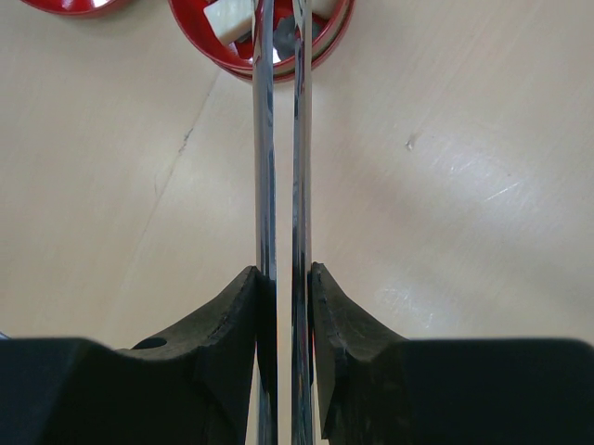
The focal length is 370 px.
Can you see the tin? Reply YES or NO. YES
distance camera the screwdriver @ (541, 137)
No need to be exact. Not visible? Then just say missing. missing
